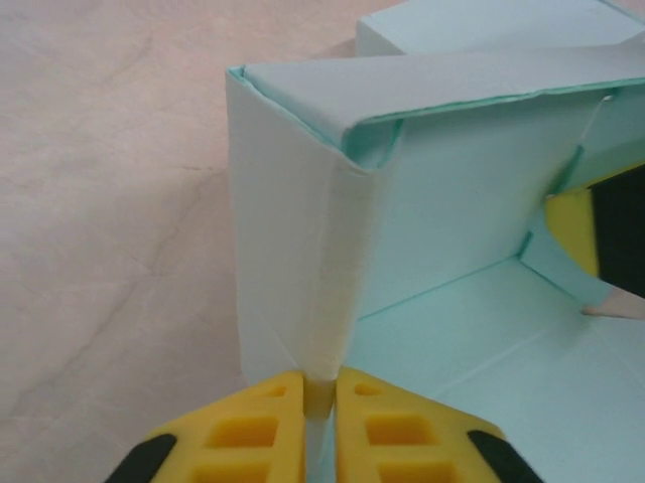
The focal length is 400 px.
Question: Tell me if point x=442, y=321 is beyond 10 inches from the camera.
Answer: no

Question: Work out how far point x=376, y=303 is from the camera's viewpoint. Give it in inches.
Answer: Its depth is about 6.8 inches.

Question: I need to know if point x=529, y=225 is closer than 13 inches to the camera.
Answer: yes

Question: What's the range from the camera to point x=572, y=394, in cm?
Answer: Somewhere near 16.2 centimetres.

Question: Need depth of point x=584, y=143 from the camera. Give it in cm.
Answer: Its depth is about 15.3 centimetres.

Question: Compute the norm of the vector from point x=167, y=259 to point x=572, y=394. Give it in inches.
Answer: They're about 7.5 inches apart.

